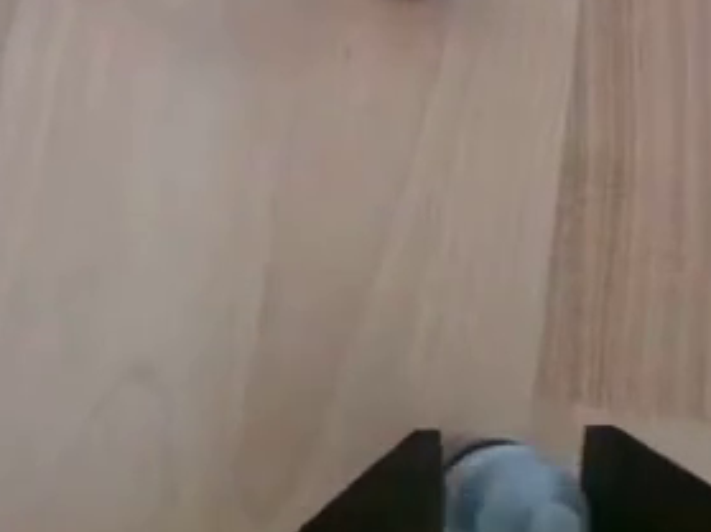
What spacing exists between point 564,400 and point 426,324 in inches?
1.08

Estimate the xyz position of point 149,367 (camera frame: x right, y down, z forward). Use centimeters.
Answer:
(-3.2, 1.6, 13.1)

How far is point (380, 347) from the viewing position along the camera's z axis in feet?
0.449

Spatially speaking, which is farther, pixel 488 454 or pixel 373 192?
pixel 373 192

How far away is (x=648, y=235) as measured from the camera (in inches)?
5.78

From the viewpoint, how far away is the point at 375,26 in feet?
0.485

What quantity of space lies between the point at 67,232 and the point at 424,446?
0.070 meters

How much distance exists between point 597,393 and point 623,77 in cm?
5.9

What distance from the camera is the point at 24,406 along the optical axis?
0.420 ft

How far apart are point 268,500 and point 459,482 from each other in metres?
0.041

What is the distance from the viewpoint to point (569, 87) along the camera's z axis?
0.151m

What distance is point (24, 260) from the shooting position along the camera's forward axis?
13.2cm

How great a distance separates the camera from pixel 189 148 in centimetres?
13.9

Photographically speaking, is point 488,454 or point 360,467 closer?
point 488,454

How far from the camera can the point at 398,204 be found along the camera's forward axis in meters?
0.142

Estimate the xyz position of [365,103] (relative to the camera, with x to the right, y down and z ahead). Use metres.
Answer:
(0.002, -0.028, 0.145)

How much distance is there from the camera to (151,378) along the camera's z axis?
0.131 metres

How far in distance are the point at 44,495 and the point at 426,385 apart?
0.062m

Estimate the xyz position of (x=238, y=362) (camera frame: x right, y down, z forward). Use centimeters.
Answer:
(-1.9, 1.6, 13.3)
